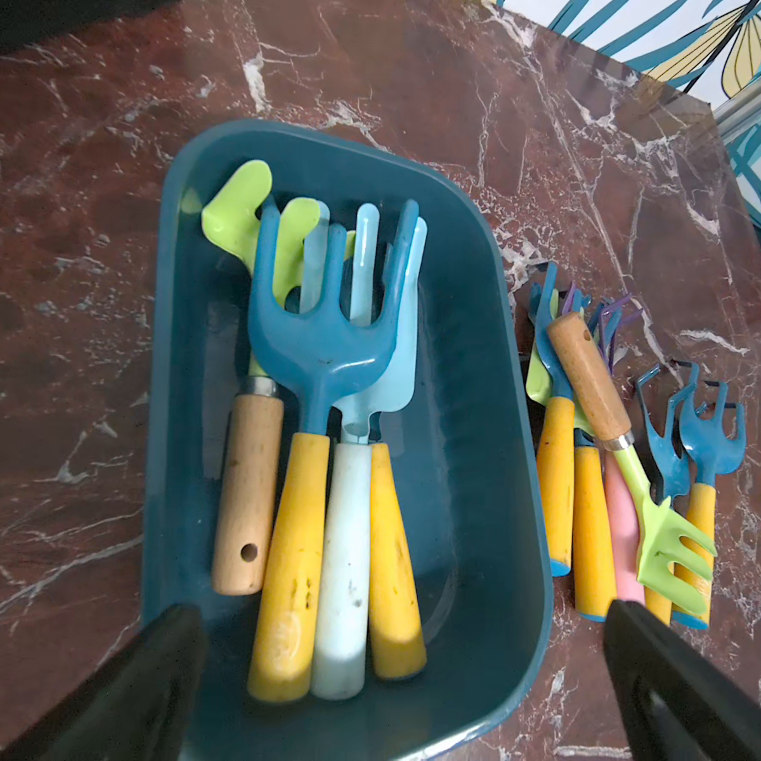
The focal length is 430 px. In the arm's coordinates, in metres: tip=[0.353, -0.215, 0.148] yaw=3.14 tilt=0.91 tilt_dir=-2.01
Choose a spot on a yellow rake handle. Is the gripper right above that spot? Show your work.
Yellow rake handle: at (288, 566)
Going straight down, the gripper lands at: (291, 581)
Gap right in the picture ~ -0.001 m
Gap up in the picture ~ 0.005 m
Picture right, in the arm's axes = (cos(yaw), sin(yaw)) = (cos(3.14), sin(3.14)) = (-1.000, 0.002)
Picture up, in the arm's axes = (-sin(yaw), cos(yaw)) = (-0.002, -1.000)
Move = gap right * picture right + gap up * picture up = -0.001 * (-1.000, 0.002) + 0.005 * (-0.002, -1.000) = (0.001, -0.005) m
Target = tip + move = (0.353, -0.215) + (0.001, -0.005) = (0.354, -0.220) m
Distance to move = sqrt(0.001**2 + (-0.005)**2) = 0.005 m
Lined up (within 0.02 m)? 0.005 < 0.02, so yes
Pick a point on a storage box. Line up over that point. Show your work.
Storage box: at (460, 493)
Going straight down, the gripper lands at: (291, 581)
Gap right in the picture ~ 0.103 m
Gap up in the picture ~ 0.038 m
Picture right, in the arm's axes = (cos(yaw), sin(yaw)) = (cos(3.14), sin(3.14)) = (-1.000, 0.002)
Picture up, in the arm's axes = (-sin(yaw), cos(yaw)) = (-0.002, -1.000)
Move = gap right * picture right + gap up * picture up = 0.103 * (-1.000, 0.002) + 0.038 * (-0.002, -1.000) = (-0.103, -0.038) m
Target = tip + move = (0.353, -0.215) + (-0.103, -0.038) = (0.250, -0.253) m
Distance to move = sqrt((-0.103)**2 + (-0.038)**2) = 0.110 m
Lined up already (within 0.02 m)? 0.110 >= 0.02, so no
